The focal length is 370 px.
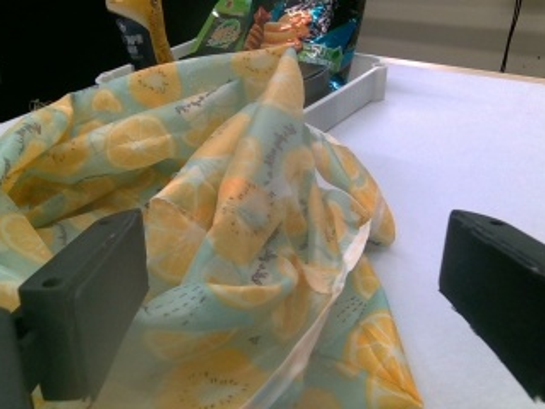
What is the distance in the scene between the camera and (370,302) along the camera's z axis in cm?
18.2

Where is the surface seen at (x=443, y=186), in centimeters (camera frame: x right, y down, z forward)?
(12.6, -1.3, 27.6)

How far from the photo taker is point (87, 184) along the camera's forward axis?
25.7 cm

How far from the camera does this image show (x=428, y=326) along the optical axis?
0.19 m

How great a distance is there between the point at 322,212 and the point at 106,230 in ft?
0.36

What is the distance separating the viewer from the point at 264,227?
137 millimetres

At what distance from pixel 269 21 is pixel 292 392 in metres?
0.38

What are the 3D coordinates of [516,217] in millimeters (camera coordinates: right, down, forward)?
(158, 8, 243)

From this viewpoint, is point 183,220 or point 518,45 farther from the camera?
point 518,45

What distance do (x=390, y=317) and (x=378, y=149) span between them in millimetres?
189

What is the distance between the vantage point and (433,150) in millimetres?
314

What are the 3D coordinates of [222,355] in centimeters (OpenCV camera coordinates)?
(-1.7, 5.2, 12.8)

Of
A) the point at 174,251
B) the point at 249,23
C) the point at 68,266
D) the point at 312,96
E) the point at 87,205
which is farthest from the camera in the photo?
the point at 249,23

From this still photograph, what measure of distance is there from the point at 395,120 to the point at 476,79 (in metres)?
0.13

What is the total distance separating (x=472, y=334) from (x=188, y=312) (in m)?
0.14

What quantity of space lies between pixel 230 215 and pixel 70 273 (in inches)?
2.69

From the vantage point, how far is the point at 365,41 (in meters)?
1.52

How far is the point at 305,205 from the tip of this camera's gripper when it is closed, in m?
0.05

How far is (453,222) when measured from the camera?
9.2 centimetres

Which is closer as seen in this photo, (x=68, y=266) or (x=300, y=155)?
(x=68, y=266)

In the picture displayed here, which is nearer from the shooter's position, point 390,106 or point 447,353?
point 447,353

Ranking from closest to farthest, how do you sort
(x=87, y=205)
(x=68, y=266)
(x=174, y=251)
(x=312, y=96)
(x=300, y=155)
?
(x=68, y=266)
(x=174, y=251)
(x=300, y=155)
(x=87, y=205)
(x=312, y=96)

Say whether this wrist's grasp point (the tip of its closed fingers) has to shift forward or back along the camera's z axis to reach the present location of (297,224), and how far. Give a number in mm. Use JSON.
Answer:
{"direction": "forward", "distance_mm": 40}

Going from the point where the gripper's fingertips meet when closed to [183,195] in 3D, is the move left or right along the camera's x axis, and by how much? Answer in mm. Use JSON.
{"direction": "left", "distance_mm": 38}

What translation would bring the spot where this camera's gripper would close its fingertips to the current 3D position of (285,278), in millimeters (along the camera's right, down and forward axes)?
(0, 21, 23)

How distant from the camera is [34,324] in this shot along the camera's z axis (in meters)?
0.06

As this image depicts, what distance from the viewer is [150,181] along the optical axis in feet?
0.91
